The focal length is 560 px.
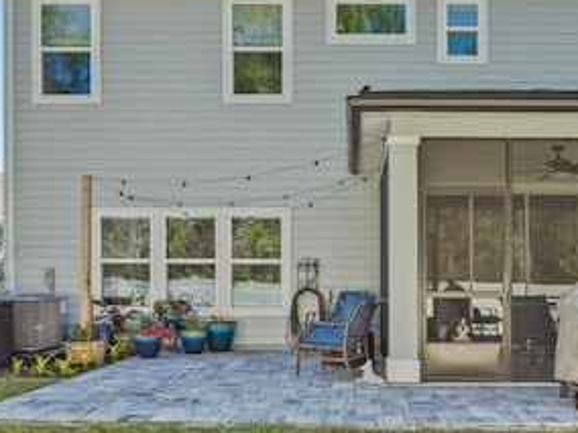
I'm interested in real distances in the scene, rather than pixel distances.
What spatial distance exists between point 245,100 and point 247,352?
3.80 metres

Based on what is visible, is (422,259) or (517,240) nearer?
(422,259)

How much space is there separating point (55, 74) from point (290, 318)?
17.0 feet

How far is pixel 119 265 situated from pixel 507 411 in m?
6.46

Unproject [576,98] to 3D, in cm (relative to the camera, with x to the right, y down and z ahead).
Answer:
(269, -111, 496)

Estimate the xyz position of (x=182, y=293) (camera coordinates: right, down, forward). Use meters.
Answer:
(-1.56, 1.21, 8.92)

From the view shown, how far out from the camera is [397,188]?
18.4ft

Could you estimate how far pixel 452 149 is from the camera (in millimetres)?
5787

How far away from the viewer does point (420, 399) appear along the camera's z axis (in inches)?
197

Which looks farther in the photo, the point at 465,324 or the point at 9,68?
the point at 9,68

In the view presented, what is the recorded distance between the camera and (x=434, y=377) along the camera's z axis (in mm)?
5638

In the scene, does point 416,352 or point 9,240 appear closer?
point 416,352

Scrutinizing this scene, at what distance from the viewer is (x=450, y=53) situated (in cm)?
857

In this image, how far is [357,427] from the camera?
4287 millimetres

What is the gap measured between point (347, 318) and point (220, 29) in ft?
16.7

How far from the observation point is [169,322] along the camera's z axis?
8.54 metres

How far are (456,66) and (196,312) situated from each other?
548cm

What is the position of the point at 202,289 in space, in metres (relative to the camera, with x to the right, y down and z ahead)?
(-1.25, 1.14, 8.86)

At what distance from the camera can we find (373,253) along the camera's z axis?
27.5 ft

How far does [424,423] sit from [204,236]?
5.38m

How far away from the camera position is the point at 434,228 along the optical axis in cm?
596
